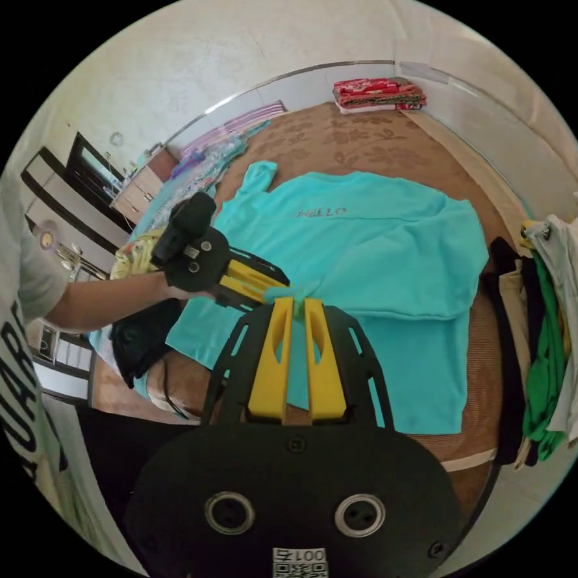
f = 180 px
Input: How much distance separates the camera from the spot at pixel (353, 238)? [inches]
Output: 13.2
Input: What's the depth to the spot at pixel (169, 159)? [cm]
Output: 157.4
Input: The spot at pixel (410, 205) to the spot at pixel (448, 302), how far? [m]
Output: 0.229
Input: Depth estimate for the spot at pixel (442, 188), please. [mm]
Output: 320
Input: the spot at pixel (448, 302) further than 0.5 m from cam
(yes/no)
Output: no
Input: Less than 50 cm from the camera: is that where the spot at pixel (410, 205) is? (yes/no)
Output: yes
